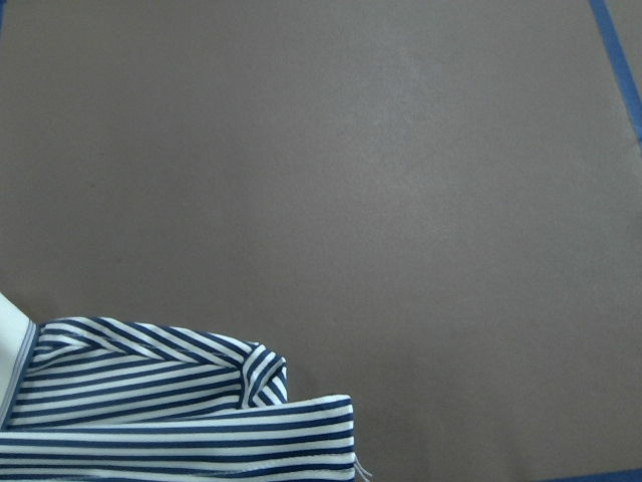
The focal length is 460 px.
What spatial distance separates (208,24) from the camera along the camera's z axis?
309 millimetres

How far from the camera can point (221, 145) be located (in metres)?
0.280

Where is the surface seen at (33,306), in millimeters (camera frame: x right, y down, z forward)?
(-159, 37, 254)

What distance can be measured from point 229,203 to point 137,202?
54mm

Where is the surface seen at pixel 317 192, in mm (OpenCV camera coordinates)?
(-3, -27, 268)

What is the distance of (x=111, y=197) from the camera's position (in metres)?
0.272

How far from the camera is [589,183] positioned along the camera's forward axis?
10.38 inches

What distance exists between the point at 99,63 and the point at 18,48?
0.060m

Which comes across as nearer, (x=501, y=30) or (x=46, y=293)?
(x=46, y=293)

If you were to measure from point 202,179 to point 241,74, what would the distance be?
0.075m

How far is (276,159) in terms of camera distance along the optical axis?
0.276 m

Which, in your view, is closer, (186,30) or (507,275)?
(507,275)

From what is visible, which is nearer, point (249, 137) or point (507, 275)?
point (507, 275)

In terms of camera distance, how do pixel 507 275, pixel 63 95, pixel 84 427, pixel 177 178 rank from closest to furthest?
1. pixel 84 427
2. pixel 507 275
3. pixel 177 178
4. pixel 63 95

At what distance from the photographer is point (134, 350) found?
239 mm

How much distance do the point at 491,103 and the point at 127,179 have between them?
22.3 cm

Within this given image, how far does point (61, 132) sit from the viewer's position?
0.944 ft

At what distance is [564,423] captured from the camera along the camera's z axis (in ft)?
0.740

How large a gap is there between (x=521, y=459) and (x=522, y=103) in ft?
0.651

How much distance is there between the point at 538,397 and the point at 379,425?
8.0 cm

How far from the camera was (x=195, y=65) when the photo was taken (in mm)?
299

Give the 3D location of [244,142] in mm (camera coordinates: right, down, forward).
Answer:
(-47, -59, 280)

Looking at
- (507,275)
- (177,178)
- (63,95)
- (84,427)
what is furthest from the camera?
(63,95)
